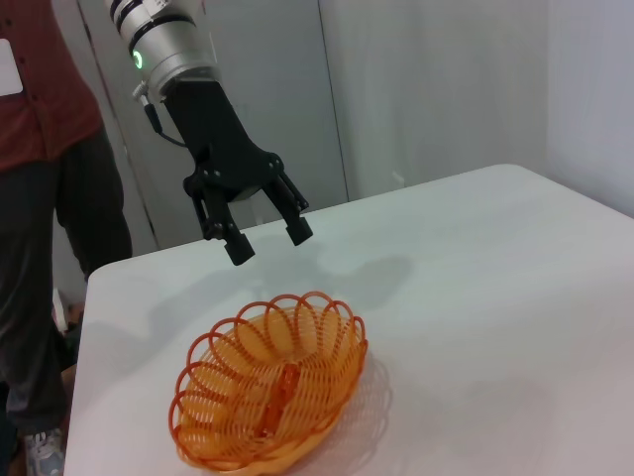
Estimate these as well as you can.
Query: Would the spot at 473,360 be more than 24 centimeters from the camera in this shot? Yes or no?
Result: Yes
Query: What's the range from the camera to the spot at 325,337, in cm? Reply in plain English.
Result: The spot at 325,337 is at a depth of 50.2 centimeters.
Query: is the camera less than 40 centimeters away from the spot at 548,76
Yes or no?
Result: No
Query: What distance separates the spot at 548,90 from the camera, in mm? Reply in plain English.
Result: From the lens, the spot at 548,90 is about 792 millimeters away.
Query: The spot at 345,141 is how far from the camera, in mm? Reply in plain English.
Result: The range from the camera to the spot at 345,141 is 2193 millimeters.
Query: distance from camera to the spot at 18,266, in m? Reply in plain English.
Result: From the viewpoint of this photo, the spot at 18,266 is 1.273 meters away.
